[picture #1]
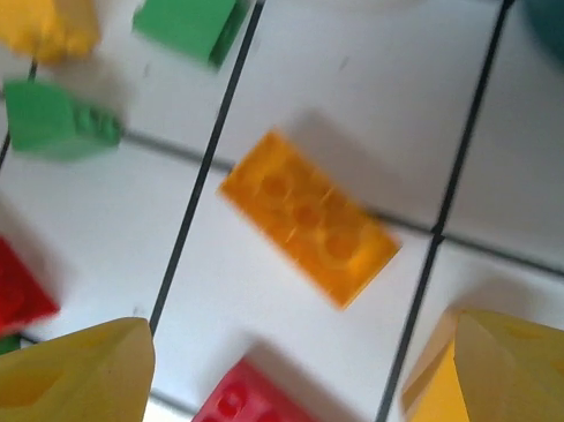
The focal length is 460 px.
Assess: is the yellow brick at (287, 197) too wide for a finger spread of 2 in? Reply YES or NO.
NO
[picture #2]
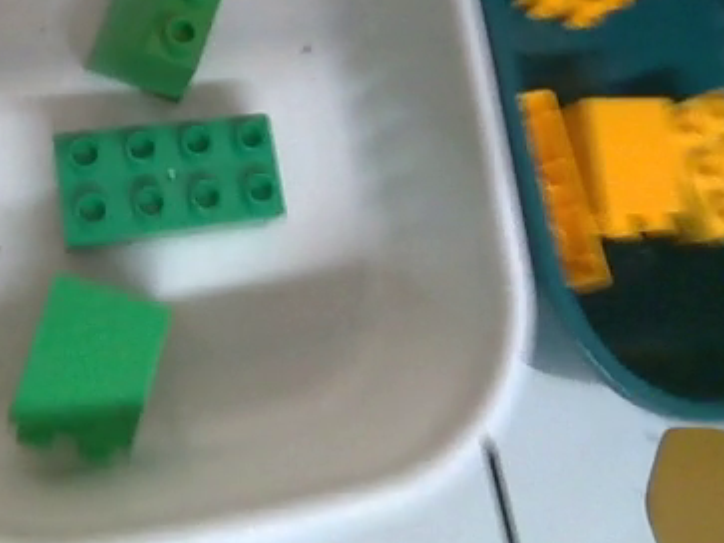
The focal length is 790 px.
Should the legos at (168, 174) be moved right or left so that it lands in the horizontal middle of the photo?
right
